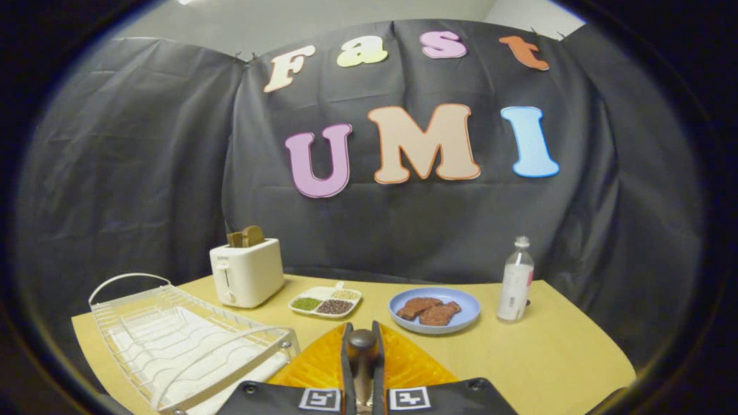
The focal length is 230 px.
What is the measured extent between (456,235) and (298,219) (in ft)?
1.927

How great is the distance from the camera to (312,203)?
86.9cm

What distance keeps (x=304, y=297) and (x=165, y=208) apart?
73.4 cm

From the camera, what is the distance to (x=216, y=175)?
953 mm

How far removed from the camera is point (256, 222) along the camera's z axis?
0.953 m

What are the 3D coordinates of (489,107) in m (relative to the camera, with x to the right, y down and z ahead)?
(0.408, -0.404, 0.660)

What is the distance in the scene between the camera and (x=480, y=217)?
0.674m

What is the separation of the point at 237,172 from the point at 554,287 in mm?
1414

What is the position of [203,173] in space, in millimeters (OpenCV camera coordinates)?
(-759, -209, 880)

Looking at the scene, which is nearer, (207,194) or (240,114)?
(207,194)

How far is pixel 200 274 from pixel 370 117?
101.9 cm

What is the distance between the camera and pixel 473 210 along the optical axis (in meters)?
0.682

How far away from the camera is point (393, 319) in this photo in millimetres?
418

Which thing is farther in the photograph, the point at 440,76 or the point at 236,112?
the point at 236,112

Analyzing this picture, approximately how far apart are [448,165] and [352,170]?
32.9 cm

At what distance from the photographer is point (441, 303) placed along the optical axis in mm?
470

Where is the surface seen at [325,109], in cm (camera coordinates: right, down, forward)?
(-16.8, -45.5, 85.5)

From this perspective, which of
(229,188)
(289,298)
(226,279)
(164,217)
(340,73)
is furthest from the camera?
(229,188)

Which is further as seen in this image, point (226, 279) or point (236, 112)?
point (236, 112)

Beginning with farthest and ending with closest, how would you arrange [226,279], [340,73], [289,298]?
[340,73] > [289,298] > [226,279]

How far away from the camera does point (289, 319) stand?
444 mm

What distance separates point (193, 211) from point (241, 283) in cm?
61.9

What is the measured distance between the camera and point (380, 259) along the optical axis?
0.789 meters
